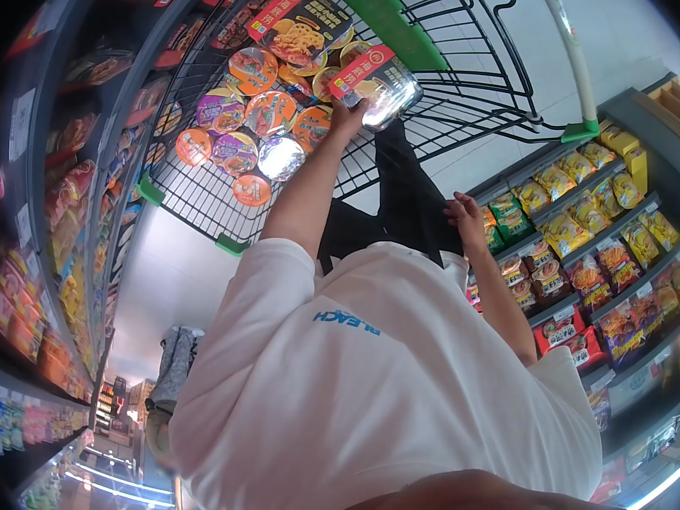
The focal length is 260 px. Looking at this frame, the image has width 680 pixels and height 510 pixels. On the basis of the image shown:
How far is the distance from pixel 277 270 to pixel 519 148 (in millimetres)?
1540

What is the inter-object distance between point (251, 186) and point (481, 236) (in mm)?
598

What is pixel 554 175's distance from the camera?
0.977 meters

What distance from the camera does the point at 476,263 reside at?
0.488 m

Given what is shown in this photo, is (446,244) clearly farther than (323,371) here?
Yes

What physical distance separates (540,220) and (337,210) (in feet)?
3.384

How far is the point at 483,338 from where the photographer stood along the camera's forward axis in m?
0.262

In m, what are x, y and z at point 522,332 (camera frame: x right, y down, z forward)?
(0.328, 0.135, 0.372)

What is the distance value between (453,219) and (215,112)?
0.649 meters

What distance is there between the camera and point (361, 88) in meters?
0.499

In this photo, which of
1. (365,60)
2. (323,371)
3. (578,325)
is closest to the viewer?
(323,371)

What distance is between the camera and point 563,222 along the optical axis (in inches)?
35.71

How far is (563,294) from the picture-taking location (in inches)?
32.20

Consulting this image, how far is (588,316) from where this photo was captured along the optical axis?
2.186 feet

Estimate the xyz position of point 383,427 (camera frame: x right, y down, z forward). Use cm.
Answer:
(3.2, 12.6, 16.1)

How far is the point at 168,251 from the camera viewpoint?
1.696 meters

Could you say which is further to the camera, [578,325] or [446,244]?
[578,325]

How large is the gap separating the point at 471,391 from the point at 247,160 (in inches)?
27.57

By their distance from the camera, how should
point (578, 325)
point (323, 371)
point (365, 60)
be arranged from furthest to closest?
point (578, 325), point (365, 60), point (323, 371)

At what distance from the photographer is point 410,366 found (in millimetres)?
211

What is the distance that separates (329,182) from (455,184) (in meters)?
1.117

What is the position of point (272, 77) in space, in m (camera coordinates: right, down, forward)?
(-0.166, -0.434, 0.518)
